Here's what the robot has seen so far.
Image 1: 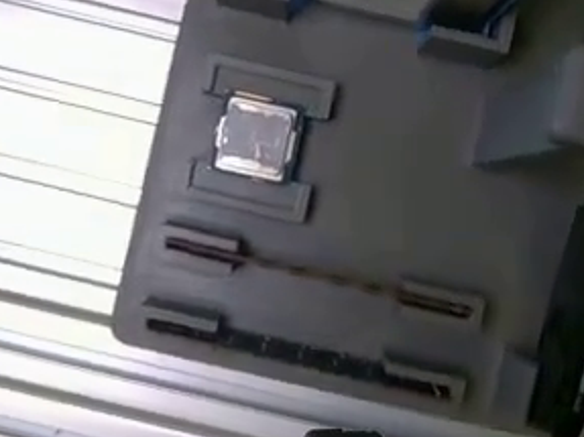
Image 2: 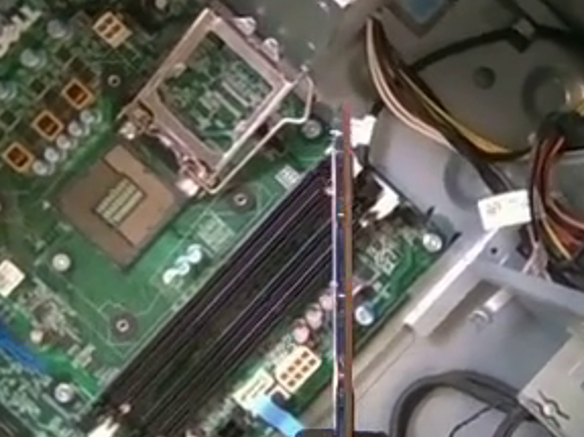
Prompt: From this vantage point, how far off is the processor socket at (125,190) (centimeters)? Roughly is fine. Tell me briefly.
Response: 35 cm or so.

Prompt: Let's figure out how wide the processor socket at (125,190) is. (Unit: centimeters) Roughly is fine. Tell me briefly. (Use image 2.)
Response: 4 cm wide.

